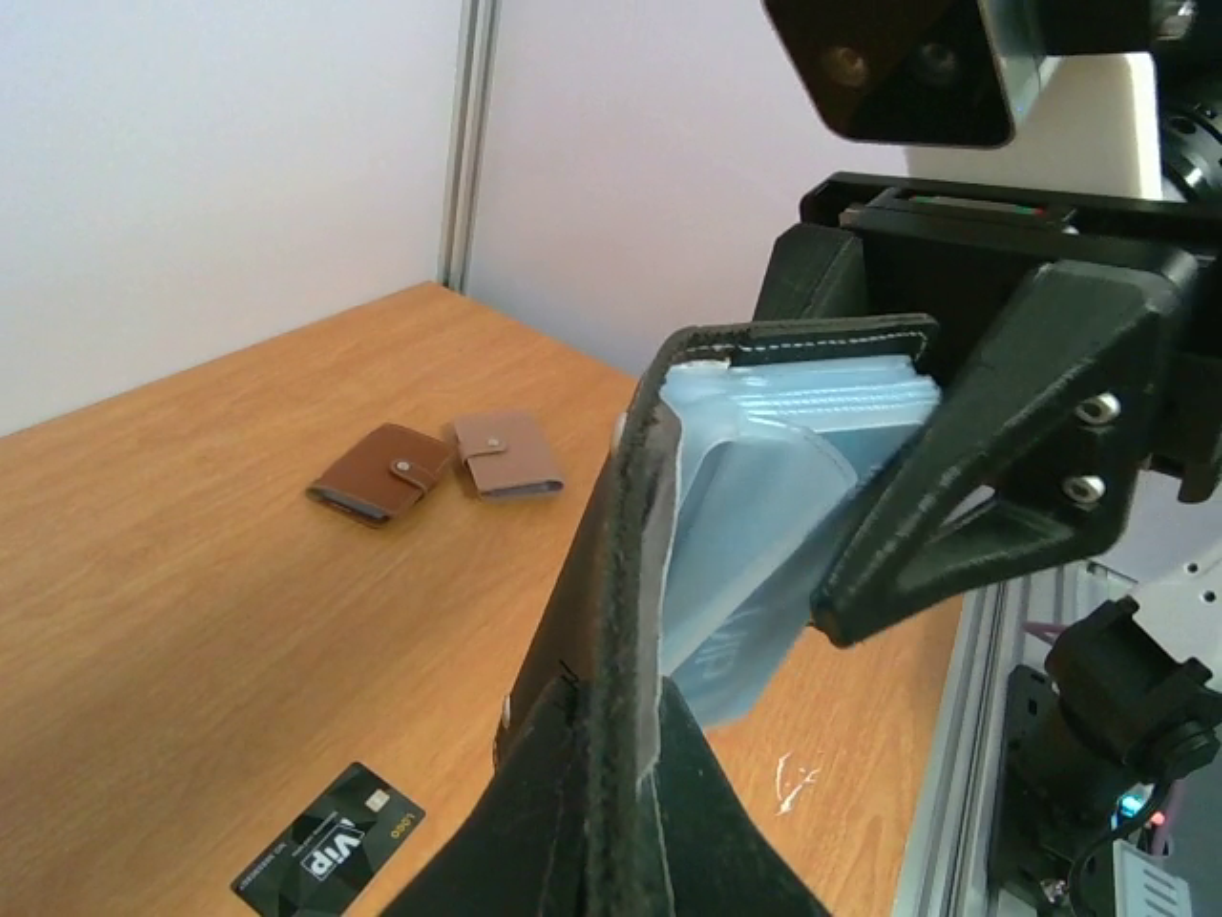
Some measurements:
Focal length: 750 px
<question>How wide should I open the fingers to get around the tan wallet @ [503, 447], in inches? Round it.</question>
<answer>I'd estimate 3 in.</answer>
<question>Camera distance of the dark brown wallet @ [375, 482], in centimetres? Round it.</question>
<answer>Depth: 60 cm.</answer>
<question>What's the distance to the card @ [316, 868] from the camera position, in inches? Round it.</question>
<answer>Around 15 in.</answer>
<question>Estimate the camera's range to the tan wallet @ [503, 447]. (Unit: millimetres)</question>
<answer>Estimated at 664 mm.</answer>
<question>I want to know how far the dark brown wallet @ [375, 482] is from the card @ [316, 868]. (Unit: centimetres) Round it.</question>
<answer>It comes to 29 cm.</answer>
